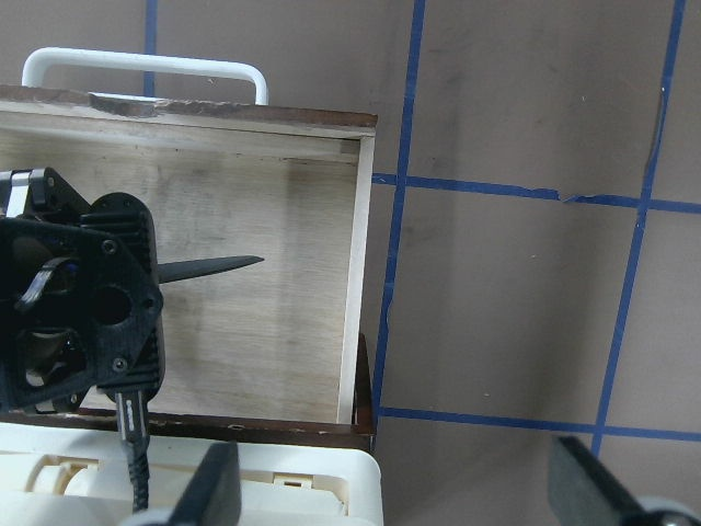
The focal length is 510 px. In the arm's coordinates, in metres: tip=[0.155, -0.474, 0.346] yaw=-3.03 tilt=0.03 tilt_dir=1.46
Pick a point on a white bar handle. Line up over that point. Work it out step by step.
White bar handle: at (45, 57)
Spot straight below the gripper: (368, 279)
Error right in the image ≈ -0.220 m
Error up in the image ≈ 0.179 m
Image right, in the arm's axes = (cos(yaw), sin(yaw)) = (cos(-3.03), sin(-3.03)) = (-0.994, -0.111)
Image up, in the arm's axes = (-sin(yaw), cos(yaw)) = (0.111, -0.994)
Move = error right × image right + error up × image up = -0.220 × (-0.994, -0.111) + 0.179 × (0.111, -0.994) = (0.239, -0.154) m
New position = tip + move = (0.155, -0.474) + (0.239, -0.154) = (0.394, -0.628) m
Distance to move = √(0.239² + (-0.154)²) = 0.284 m
Lined up already (within 0.02 m)? 0.284 ≥ 0.02, so no
